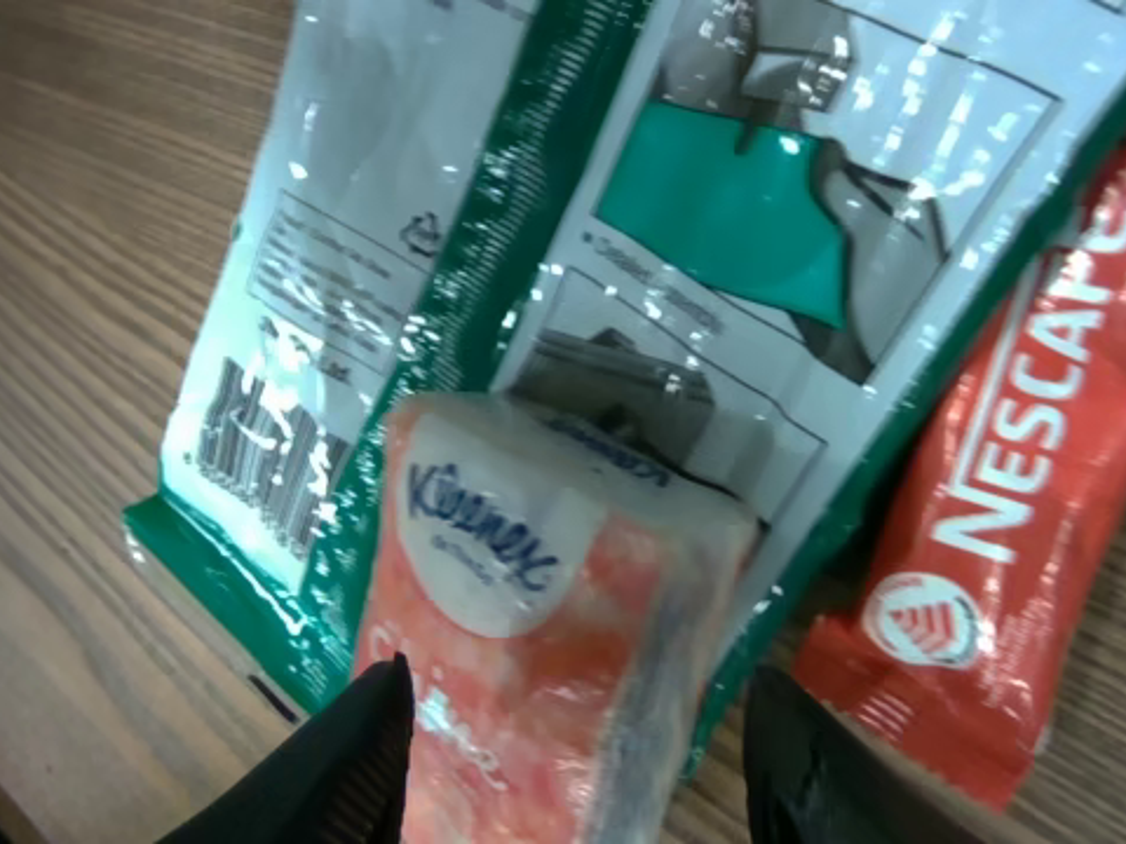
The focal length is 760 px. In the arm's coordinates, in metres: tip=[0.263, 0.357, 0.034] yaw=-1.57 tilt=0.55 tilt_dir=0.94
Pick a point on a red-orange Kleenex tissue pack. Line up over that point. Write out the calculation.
Red-orange Kleenex tissue pack: pixel (536, 634)
Going straight down, the gripper lands at: (590, 684)
Gap right in the picture ≈ -0.008 m
Gap up in the picture ≈ 0.005 m
Picture right, in the arm's axes = (cos(yaw), sin(yaw)) = (cos(-1.57), sin(-1.57)) = (0.001, -1.000)
Picture up, in the arm's axes = (-sin(yaw), cos(yaw)) = (1.000, 0.001)
Move = gap right × picture right + gap up × picture up = -0.008 × (0.001, -1.000) + 0.005 × (1.000, 0.001) = (0.005, 0.008) m
New position = tip + move = (0.263, 0.357) + (0.005, 0.008) = (0.268, 0.365) m
Distance to move = √(0.005² + 0.008²) = 0.009 m
Lined up to begin with (within 0.02 m)? 0.009 < 0.02, so yes
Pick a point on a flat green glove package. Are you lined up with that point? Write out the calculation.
Flat green glove package: pixel (536, 235)
Going straight down, the gripper lands at: (590, 684)
Gap right in the picture ≈ -0.023 m
Gap up in the picture ≈ 0.061 m
Picture right, in the arm's axes = (cos(yaw), sin(yaw)) = (cos(-1.57), sin(-1.57)) = (0.001, -1.000)
Picture up, in the arm's axes = (-sin(yaw), cos(yaw)) = (1.000, 0.001)
Move = gap right × picture right + gap up × picture up = -0.023 × (0.001, -1.000) + 0.061 × (1.000, 0.001) = (0.061, 0.023) m
New position = tip + move = (0.263, 0.357) + (0.061, 0.023) = (0.324, 0.380) m
Distance to move = √(0.061² + 0.023²) = 0.065 m
Lined up (within 0.02 m)? 0.065 ≥ 0.02, so no
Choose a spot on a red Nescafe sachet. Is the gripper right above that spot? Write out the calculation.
Red Nescafe sachet: pixel (1007, 516)
Going straight down, the gripper lands at: (590, 684)
Gap right in the picture ≈ 0.047 m
Gap up in the picture ≈ 0.022 m
Picture right, in the arm's axes = (cos(yaw), sin(yaw)) = (cos(-1.57), sin(-1.57)) = (0.001, -1.000)
Picture up, in the arm's axes = (-sin(yaw), cos(yaw)) = (1.000, 0.001)
Move = gap right × picture right + gap up × picture up = 0.047 × (0.001, -1.000) + 0.022 × (1.000, 0.001) = (0.022, -0.047) m
New position = tip + move = (0.263, 0.357) + (0.022, -0.047) = (0.285, 0.310) m
Distance to move = √(0.022² + (-0.047)²) = 0.052 m
Lined up (within 0.02 m)? 0.052 ≥ 0.02, so no
